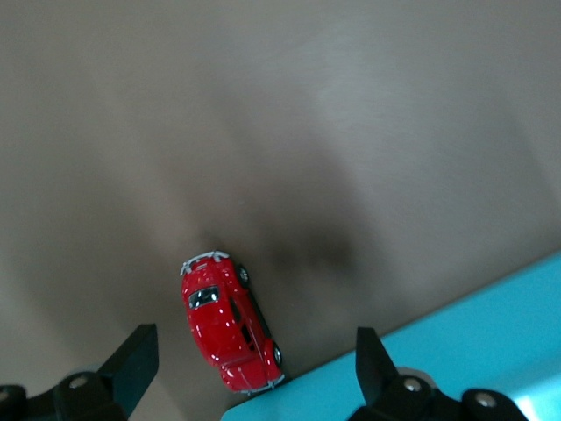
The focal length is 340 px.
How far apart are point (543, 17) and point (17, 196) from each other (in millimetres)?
386

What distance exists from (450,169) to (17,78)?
31.5 centimetres

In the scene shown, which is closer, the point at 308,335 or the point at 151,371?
the point at 151,371

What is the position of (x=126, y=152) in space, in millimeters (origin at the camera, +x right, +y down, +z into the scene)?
(-115, -44, 249)

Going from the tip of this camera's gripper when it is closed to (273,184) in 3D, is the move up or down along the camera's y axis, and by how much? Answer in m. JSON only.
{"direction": "up", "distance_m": 0.079}

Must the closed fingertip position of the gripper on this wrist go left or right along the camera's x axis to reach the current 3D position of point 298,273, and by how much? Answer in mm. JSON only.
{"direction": "right", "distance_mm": 23}

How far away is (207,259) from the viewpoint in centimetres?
24.6

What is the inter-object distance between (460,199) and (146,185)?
8.79 inches

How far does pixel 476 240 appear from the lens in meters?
0.23

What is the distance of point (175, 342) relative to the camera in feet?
0.91

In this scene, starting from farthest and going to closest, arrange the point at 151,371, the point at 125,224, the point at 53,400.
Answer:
1. the point at 125,224
2. the point at 151,371
3. the point at 53,400

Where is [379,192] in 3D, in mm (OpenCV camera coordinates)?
(67, -13, 233)

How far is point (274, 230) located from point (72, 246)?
0.17 meters

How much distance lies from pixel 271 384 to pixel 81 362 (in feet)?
0.56

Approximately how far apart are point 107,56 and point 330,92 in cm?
15.8

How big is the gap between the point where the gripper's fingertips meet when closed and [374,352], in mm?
60

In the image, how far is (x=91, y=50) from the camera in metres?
0.24

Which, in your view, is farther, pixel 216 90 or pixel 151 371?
pixel 216 90

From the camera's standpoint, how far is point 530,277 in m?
0.22

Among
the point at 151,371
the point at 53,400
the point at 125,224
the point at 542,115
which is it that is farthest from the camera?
the point at 125,224

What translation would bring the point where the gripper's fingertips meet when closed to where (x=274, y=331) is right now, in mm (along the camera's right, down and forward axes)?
(5, 34, 101)

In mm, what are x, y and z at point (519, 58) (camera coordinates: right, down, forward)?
(146, -95, 207)

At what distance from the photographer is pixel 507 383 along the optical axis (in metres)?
0.15

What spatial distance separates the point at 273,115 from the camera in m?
0.23

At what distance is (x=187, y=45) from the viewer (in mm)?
229

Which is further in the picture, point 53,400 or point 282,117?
point 282,117

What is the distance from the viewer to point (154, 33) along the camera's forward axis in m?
0.23
